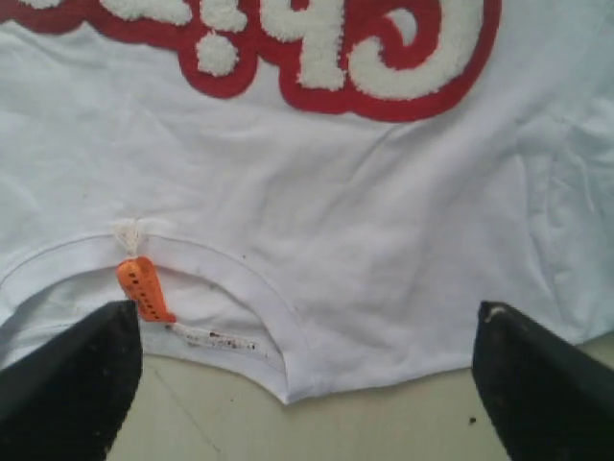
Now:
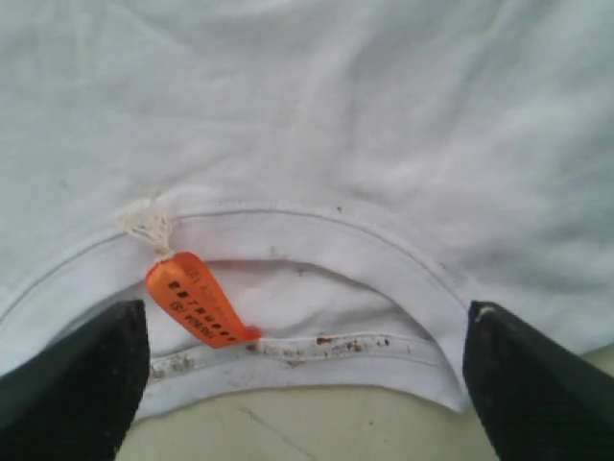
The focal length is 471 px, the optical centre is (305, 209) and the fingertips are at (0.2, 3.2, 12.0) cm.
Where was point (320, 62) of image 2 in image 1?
[252, 173]
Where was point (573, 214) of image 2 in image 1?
[375, 299]
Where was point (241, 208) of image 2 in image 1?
[186, 239]
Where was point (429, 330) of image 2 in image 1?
[279, 346]
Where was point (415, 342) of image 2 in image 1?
[271, 352]
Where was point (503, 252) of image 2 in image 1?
[332, 310]
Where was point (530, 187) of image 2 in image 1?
[353, 276]
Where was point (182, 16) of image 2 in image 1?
[183, 127]
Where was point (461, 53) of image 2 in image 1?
[331, 190]
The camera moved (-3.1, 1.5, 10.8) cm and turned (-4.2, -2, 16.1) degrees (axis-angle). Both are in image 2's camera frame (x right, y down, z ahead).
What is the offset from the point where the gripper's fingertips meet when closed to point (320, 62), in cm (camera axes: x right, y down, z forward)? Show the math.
In image 1: (252, 173)
Lens distortion: small
With the camera's turn undone = (252, 173) rotated by (4.2, 2, -16.1) degrees = (255, 153)
Disparity in y = 153 − 62 = 91 px
Pixels from centre = 153 − 209 = -56 px
Depth = (focal length × move down − pixels from centre × move ahead) / disparity = (471 × 1.5 − (-56) × 10.8) / 91 = (706.5 − (-604.8)) / 91 = 1311.3 / 91 = 14.4 cm
Right of the camera = (x − centre x) × depth / focal length = (320 − 305) × 14.4 / 471 = 0.5 cm
Down from the camera = (y − centre y) × depth / focal length = (62 − 209) × 14.4 / 471 = -4.5 cm
Offset = (right, down, depth) − fingertips = (0.5, -4.5, 14.4) − (0.2, 3.2, 12.0) = (0.3, -7.7, 2.4) cm
Between the fingers? no
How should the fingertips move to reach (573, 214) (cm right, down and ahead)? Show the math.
In image 1: (375, 299)
Lens distortion: small
With the camera's turn undone = (375, 299) rotated by (4.2, 2, -16.1) degrees = (408, 240)
Disparity in x = 408 − 573 = -165 px
Pixels from centre = 408 − 305 = 103 px
Depth = (focal length × move right − pixels from centre × move ahead) / disparity = (471 × (-3.1) − 103 × 10.8) / (-165) = (-1460.1 − 1112.4) / (-165) = -2572.5 / (-165) = 15.6 cm
Right of the camera = (x − centre x) × depth / focal length = (573 − 305) × 15.6 / 471 = 8.9 cm
Down from the camera = (y − centre y) × depth / focal length = (214 − 209) × 15.6 / 471 = 0.2 cm
Offset = (right, down, depth) − fingertips = (8.9, 0.2, 15.6) − (0.2, 3.2, 12.0) = (8.7, -3.0, 3.6) cm
Between the fingers? no
